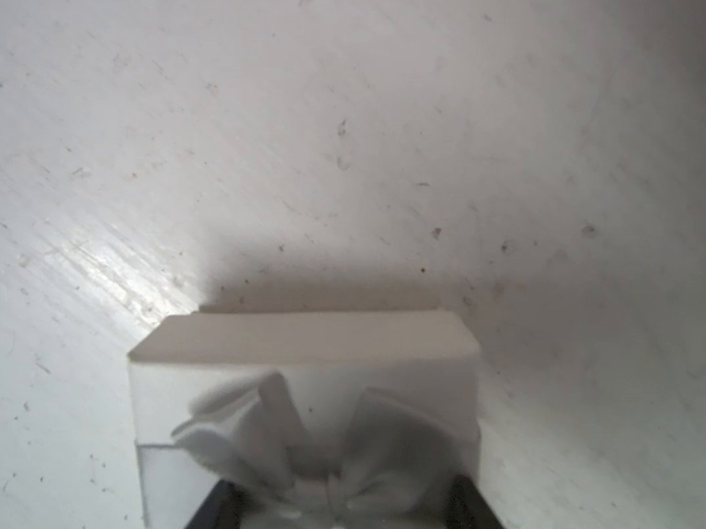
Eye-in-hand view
Query: Compute the depth of point column 65, row 309 in camera coordinates. Answer in a sentence.
Result: The depth at point column 65, row 309 is 12.5 cm.
Query: How far away from the viewer does point column 436, row 18 sit? Answer in a sentence.
Result: Along the camera's viewing axis, point column 436, row 18 is 11.1 cm out.
Query: Need to know the nearer one: point column 37, row 471 or point column 509, row 19. Answer in a sentence.
Result: Weighing point column 37, row 471 against point column 509, row 19 for camera distance, the nearer is point column 509, row 19.
